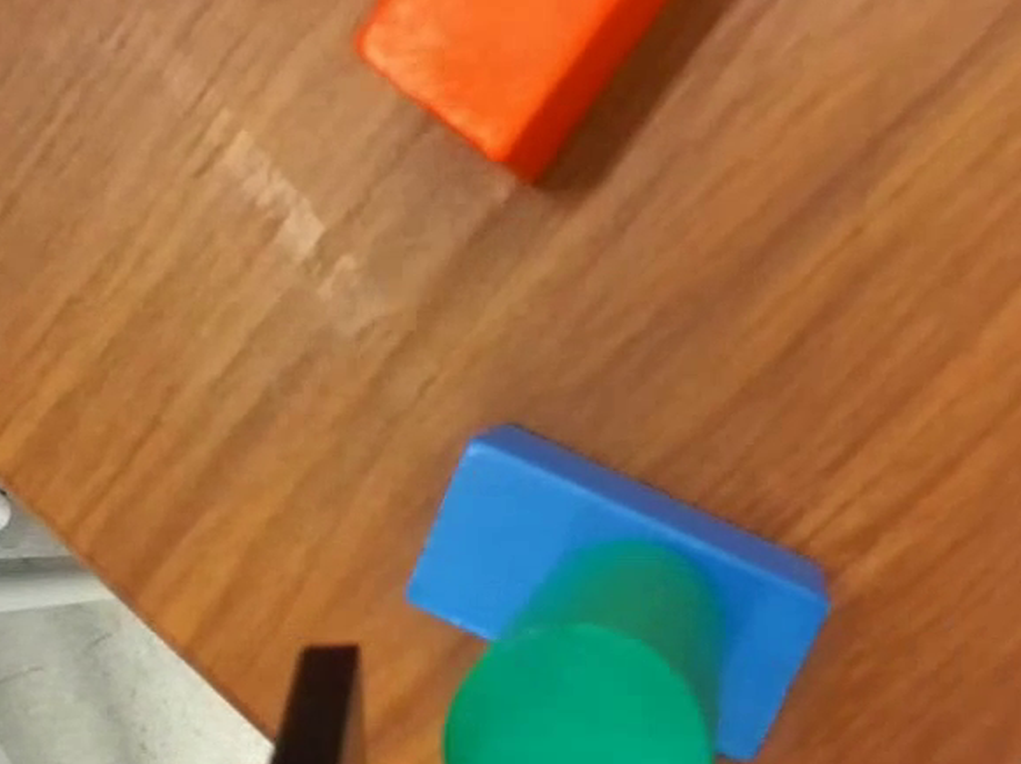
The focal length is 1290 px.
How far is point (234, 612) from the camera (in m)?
0.23
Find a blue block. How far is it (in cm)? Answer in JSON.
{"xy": [536, 503], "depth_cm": 19.2}
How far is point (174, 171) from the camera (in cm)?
22.5
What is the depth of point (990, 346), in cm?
20.1
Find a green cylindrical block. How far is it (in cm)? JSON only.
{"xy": [591, 687], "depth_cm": 15.1}
